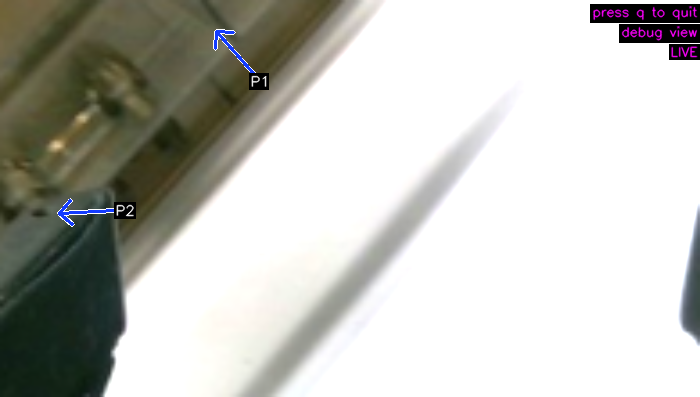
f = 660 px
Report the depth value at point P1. 0.128 m
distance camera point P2 0.085 m
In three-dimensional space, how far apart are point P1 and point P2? 0.057 m
